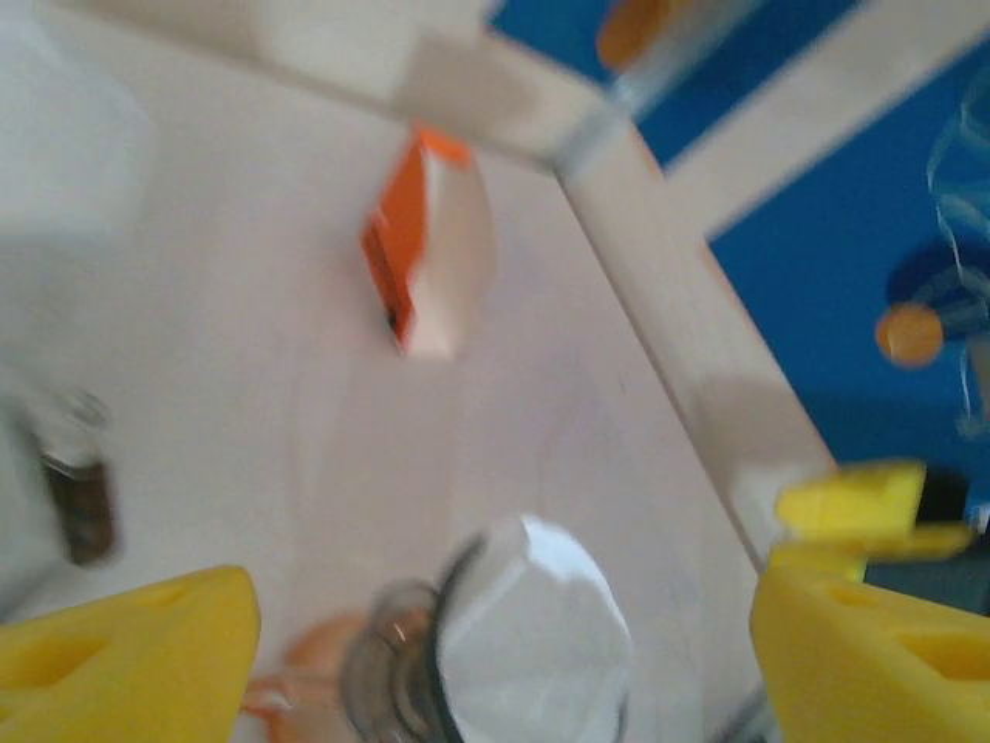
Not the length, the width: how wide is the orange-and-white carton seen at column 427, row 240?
4.8 inches
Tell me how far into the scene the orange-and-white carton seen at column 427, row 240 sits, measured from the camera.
18.2 inches
